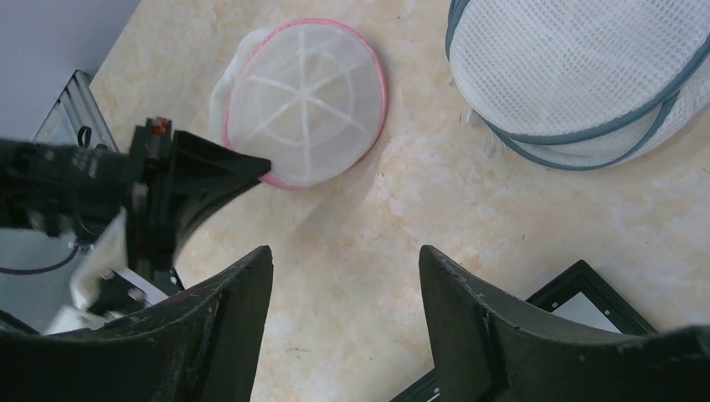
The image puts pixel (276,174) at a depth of thirty-two centimetres.
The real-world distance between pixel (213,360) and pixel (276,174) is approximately twenty-five centimetres.
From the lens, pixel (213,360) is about eight centimetres away.
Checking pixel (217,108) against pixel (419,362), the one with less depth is pixel (419,362).
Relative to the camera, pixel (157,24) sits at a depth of fifty-seven centimetres.
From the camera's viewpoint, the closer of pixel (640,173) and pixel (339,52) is pixel (640,173).
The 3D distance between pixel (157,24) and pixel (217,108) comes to twenty-five centimetres.
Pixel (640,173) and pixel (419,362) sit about twenty-two centimetres from each other.
